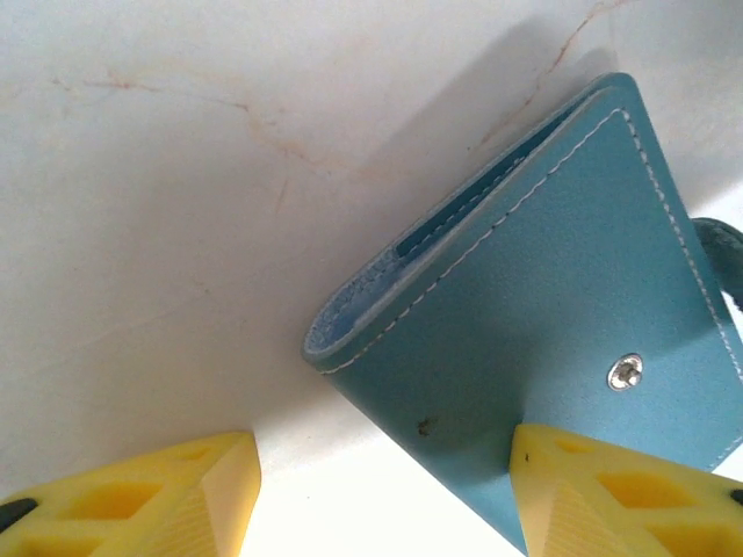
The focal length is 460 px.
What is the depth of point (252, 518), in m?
0.10
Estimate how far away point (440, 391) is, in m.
0.08
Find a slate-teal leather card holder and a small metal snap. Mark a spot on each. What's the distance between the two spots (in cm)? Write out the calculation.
Slate-teal leather card holder: pixel (561, 263), depth: about 8.0 cm
Small metal snap: pixel (625, 374), depth: about 9.4 cm
Gap in the image plane: about 3.0 cm
Depth gap = 9.4 - 8.0 = 1.4 cm
Total distance = sqrt(gap in the image plane^2 + depth gap^2) = sqrt(3.0^2 + 1.4^2) = 3.3 cm
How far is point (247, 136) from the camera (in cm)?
7.4
